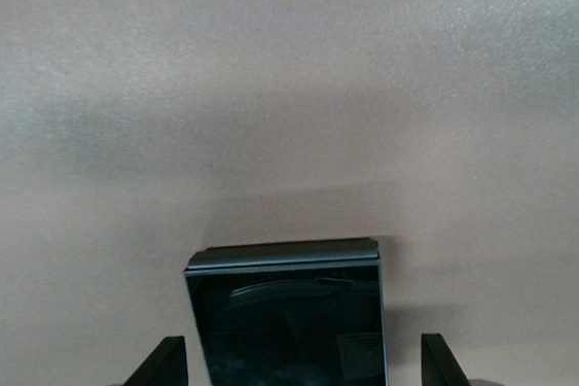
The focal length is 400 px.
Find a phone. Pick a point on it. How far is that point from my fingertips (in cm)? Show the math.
Where the fingertips would meet: pixel (304, 342), depth ≈ 16.4 cm
Phone: pixel (288, 313), depth ≈ 14.4 cm
Ahead = object depth - fingertip depth = 14.4 - 16.4 = -2.0 cm
Right of the fingertips ≈ -0.4 cm
Down from the fingertips ≈ -1.8 cm
Total distance = sqrt(ahead^2 + right^2 + down^2) = sqrt((-2.0)^2 + (-0.4)^2 + (-1.8)^2) = 2.7 cm
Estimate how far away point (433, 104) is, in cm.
13.6
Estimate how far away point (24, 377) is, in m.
0.180
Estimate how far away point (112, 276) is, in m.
0.162
